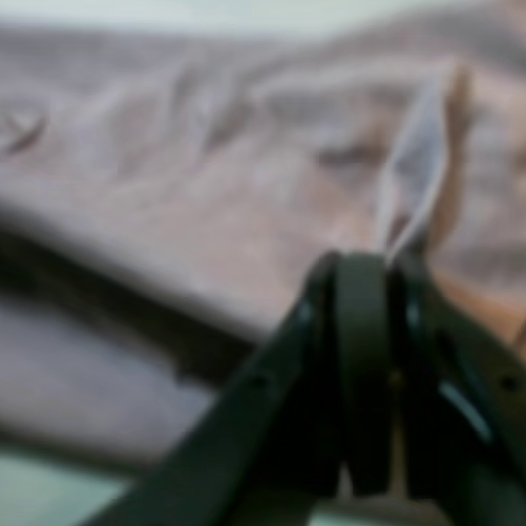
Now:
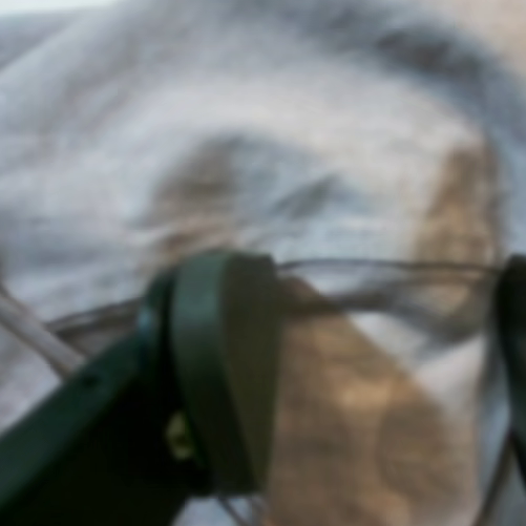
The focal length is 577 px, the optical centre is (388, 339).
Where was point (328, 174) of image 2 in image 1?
[509, 106]
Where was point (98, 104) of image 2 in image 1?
[368, 55]
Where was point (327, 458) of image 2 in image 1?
[506, 257]
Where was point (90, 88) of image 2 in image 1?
[365, 46]
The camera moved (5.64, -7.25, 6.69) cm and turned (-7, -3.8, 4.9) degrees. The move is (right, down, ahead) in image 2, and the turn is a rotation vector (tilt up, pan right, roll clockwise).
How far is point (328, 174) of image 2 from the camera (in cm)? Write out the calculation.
Match in image 1: (509, 106)
Lens distortion: small
With the camera's turn undone = (509, 106) rotated by (7, 3.8, -4.9) degrees = (533, 3)
Parallax in x = 533 - 328 = 205 px
Pixels from centre = 533 - 388 = 145 px
Depth = (focal length * move right - pixels from centre * move ahead) / parallax = (577 * 5.64 - 145 * 6.69) / 205 = (3254.28 - 970.05) / 205 = 2284.23 / 205 = 11.1 cm
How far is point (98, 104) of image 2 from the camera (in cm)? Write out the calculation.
Match in image 1: (368, 55)
Lens distortion: small
With the camera's turn undone = (368, 55) rotated by (7, 3.8, -4.9) degrees = (377, -37)
Parallax in x = 377 - 98 = 279 px
Pixels from centre = 377 - 388 = -11 px
Depth = (focal length * move right - pixels from centre * move ahead) / parallax = (577 * 5.64 - (-11) * 6.69) / 279 = (3254.28 - (-73.59)) / 279 = 3327.87 / 279 = 11.9 cm
